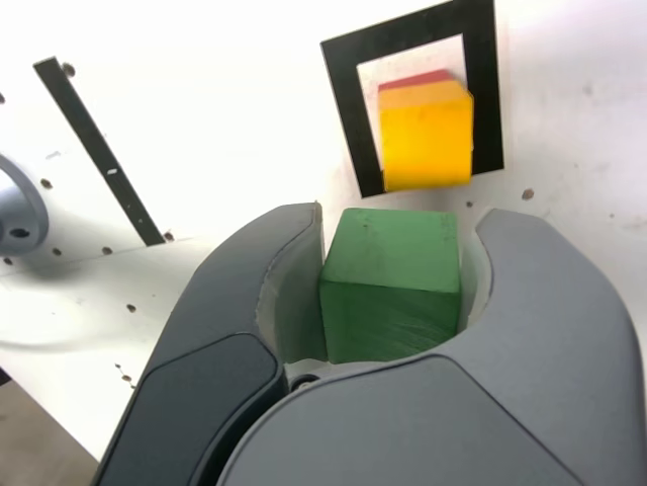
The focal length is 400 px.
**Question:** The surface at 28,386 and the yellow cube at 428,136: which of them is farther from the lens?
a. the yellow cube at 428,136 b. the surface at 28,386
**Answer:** b

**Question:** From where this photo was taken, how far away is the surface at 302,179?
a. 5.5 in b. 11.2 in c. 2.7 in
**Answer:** b

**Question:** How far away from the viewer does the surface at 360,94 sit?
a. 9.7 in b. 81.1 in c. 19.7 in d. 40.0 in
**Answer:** a

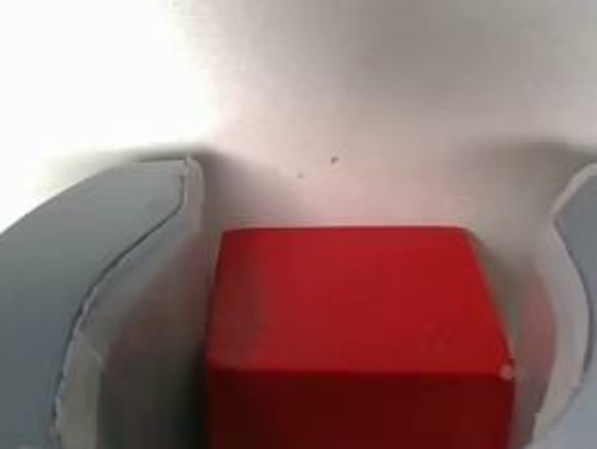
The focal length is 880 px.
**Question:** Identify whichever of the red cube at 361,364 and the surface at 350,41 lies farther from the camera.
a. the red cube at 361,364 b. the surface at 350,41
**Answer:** b

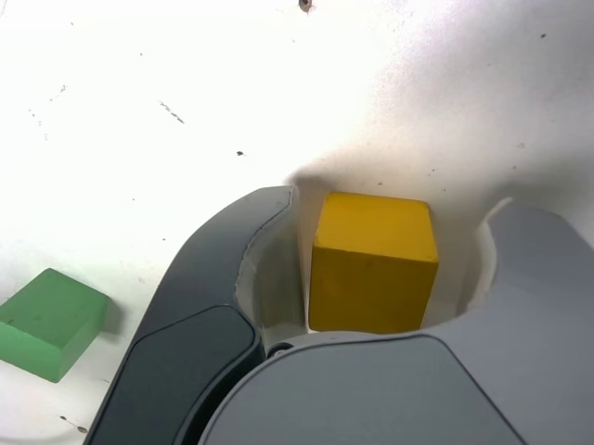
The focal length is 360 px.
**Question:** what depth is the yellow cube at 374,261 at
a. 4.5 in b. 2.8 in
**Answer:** a

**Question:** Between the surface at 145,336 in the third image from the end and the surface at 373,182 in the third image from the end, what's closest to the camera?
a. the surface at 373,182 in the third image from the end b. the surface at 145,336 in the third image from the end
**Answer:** a

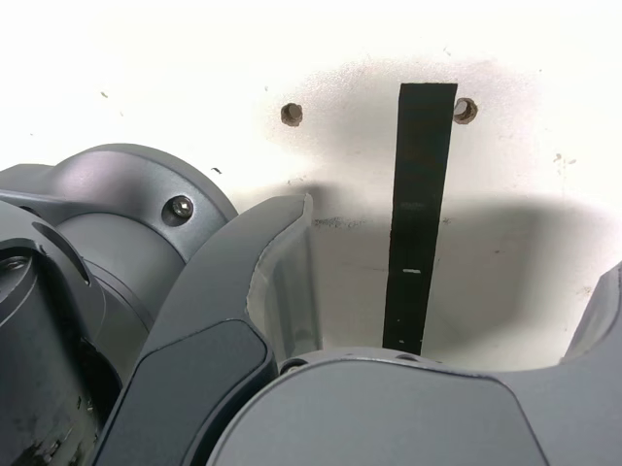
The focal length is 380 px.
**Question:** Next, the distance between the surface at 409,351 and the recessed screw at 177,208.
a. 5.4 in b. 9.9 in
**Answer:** a

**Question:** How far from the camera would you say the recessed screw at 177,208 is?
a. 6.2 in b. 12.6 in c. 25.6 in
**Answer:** a

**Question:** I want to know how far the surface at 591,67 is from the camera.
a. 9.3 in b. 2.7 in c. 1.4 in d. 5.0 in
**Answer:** d

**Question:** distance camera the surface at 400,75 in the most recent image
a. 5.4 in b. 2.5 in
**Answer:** a

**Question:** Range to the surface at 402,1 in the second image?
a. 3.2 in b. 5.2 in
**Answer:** b

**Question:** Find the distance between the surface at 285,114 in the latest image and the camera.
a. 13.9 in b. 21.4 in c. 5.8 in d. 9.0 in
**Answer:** c

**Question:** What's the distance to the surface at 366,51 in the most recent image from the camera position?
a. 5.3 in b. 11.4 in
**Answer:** a

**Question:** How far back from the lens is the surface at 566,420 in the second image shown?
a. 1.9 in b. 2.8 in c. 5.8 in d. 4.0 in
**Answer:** b

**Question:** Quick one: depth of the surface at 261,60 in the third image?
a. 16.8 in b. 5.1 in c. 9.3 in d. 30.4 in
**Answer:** b

